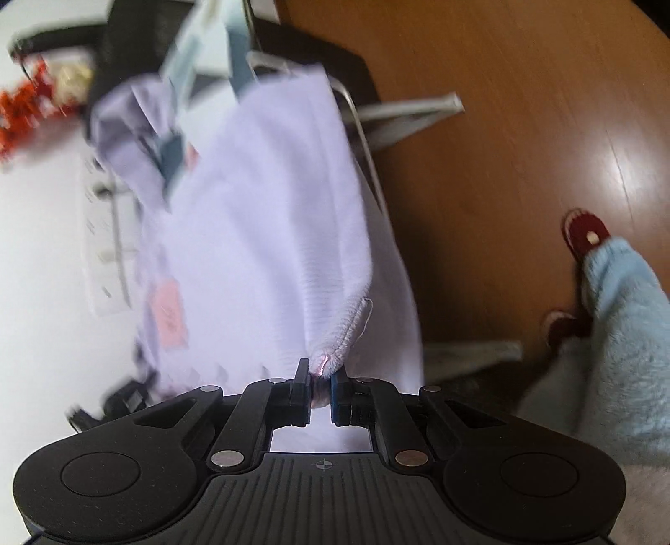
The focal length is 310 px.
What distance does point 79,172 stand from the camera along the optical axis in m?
0.497

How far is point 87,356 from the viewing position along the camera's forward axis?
52.3cm

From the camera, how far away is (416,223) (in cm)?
92.4

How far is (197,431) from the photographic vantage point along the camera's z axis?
0.226 ft

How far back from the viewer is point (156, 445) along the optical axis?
57 mm

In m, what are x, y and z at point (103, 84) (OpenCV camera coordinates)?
(-0.440, -0.412, 0.397)

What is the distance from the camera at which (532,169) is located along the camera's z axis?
0.645 meters

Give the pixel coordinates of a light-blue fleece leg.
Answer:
(620,336)

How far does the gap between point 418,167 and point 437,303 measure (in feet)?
1.356

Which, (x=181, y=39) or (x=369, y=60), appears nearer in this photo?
(x=181, y=39)

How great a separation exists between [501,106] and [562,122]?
0.575 feet

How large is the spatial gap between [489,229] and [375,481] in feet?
2.817

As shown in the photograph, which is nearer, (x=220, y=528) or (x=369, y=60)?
(x=220, y=528)

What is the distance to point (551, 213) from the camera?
636 mm

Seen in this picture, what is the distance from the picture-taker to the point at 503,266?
2.494ft

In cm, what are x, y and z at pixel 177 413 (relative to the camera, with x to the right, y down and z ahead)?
(-4.2, 3.2, 7.7)

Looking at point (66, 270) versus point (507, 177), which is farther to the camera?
point (507, 177)

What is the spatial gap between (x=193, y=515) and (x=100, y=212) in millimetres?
715
